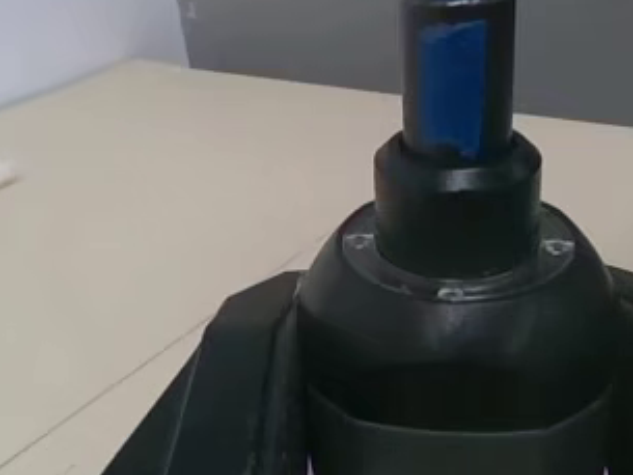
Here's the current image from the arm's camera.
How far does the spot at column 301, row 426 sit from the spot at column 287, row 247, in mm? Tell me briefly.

roughly 347 mm

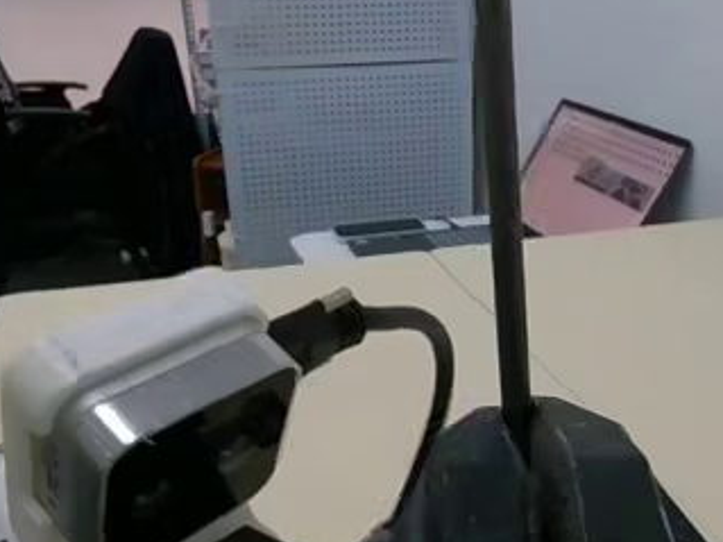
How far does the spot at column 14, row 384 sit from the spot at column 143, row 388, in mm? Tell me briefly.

roughly 21 mm

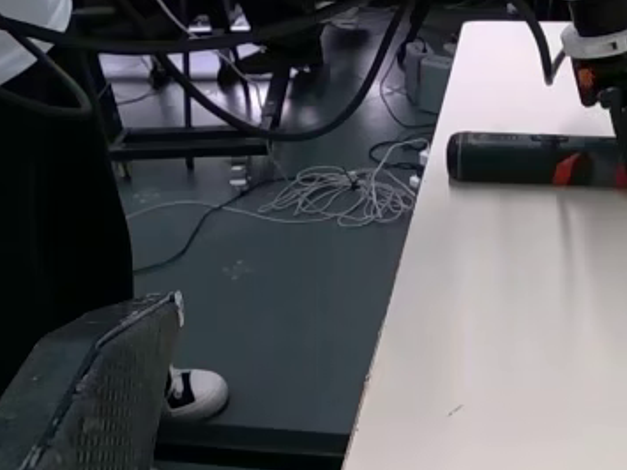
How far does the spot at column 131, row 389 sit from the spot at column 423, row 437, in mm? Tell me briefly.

roughly 251 mm

